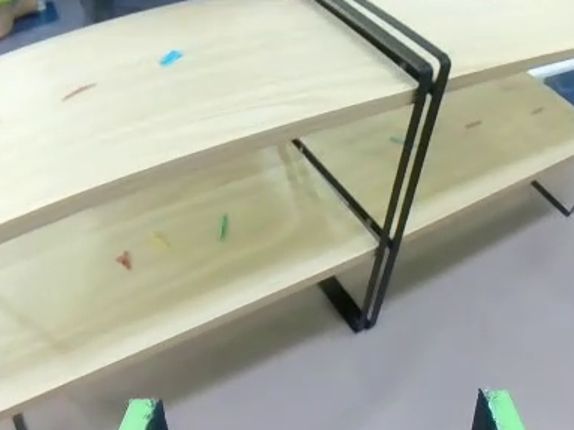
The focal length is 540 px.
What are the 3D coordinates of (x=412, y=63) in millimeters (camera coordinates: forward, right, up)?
(400, 96, 117)

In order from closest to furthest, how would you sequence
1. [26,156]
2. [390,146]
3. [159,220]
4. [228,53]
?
[26,156] < [228,53] < [159,220] < [390,146]

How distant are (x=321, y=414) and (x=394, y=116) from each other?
388 millimetres

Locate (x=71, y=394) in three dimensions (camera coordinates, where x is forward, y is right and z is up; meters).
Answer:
(0.545, -0.240, -0.194)

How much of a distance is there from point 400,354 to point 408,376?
0.102ft

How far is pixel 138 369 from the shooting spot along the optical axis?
58.0 centimetres

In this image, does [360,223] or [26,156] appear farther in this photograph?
[360,223]

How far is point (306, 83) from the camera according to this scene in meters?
0.393

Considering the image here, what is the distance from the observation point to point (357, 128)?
671 millimetres

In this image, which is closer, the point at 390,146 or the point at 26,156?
the point at 26,156

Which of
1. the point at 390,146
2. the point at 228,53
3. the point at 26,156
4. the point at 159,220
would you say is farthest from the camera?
the point at 390,146

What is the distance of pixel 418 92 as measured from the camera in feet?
1.328

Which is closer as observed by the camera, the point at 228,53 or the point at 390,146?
the point at 228,53

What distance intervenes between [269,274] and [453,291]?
0.327 metres

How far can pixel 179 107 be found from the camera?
14.09 inches

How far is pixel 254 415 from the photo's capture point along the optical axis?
55.6 centimetres

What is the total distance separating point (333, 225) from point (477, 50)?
226mm

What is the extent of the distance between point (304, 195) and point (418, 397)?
267 millimetres

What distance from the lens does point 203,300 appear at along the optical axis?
466 millimetres

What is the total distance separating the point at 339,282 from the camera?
683mm

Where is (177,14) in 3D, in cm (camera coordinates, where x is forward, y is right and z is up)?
(45.5, -9.6, 17.9)

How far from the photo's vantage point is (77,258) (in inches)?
19.09

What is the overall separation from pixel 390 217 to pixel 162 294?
0.713 ft
